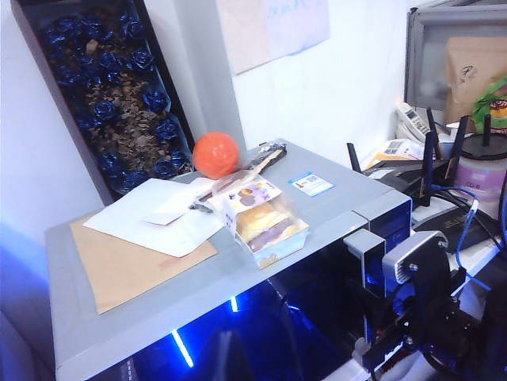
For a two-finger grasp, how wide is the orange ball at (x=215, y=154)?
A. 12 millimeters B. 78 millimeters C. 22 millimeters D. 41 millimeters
B. 78 millimeters
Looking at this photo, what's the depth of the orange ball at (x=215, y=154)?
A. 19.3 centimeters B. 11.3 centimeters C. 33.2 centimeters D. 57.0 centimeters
D. 57.0 centimeters
